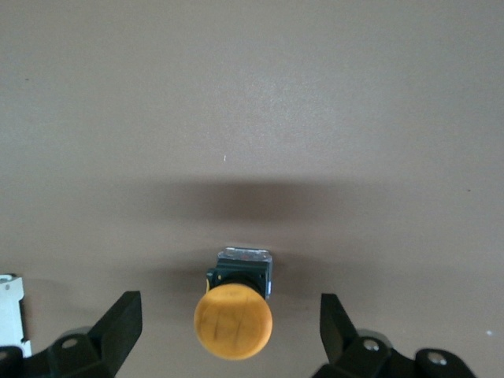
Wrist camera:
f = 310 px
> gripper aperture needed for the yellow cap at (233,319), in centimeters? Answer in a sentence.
The yellow cap at (233,319) has a width of 3.7 centimeters.
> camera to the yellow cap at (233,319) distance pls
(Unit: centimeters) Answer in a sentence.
In camera coordinates, the yellow cap at (233,319) has a depth of 14.2 centimeters.
